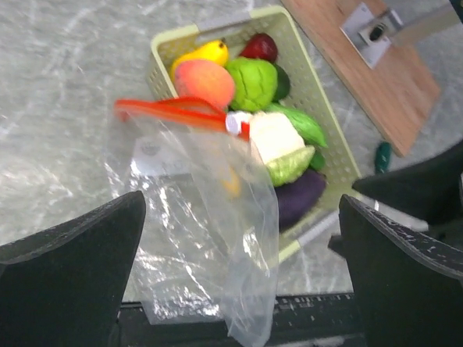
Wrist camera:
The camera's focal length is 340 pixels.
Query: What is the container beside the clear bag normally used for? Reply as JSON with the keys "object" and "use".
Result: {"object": "basket", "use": "holding and carrying items such as produce"}
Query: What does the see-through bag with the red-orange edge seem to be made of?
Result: It seems to be made of thin, clear plastic.
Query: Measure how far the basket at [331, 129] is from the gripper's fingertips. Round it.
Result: About 37 cm.
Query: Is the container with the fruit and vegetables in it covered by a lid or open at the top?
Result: It is open at the top.
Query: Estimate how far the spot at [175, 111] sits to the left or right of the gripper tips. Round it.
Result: Left 6 cm.
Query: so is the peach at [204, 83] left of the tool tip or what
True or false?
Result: True.
